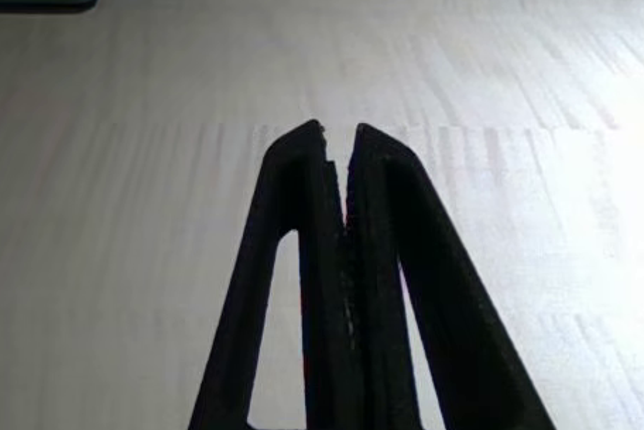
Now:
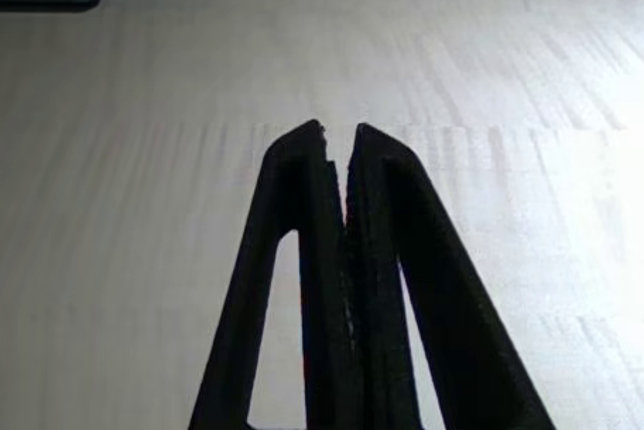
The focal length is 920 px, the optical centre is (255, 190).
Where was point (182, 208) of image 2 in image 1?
[180, 209]
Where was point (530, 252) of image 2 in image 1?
[526, 251]
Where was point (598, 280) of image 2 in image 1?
[594, 279]
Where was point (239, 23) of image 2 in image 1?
[236, 24]
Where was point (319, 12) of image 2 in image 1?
[316, 12]
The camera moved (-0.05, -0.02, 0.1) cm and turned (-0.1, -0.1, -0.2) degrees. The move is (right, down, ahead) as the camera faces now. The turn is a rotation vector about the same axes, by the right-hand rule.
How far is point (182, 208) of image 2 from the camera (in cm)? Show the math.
Same point in image 1: (180, 209)
Lens distortion: small
Corrected for the turn = (180, 209) rotated by (0.1, 0.1, 0.2) degrees = (182, 207)
Parallax in y = 207 − 208 = -1 px, too small to triangulate
Depth ≈ 41.2 cm
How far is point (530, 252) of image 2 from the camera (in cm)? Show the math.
Same point in image 1: (526, 251)
Lens distortion: small
Corrected for the turn = (526, 251) rotated by (0.1, 0.1, 0.2) degrees = (528, 250)
Parallax in x = 528 − 530 = -2 px, too small to triangulate
Depth ≈ 39.3 cm
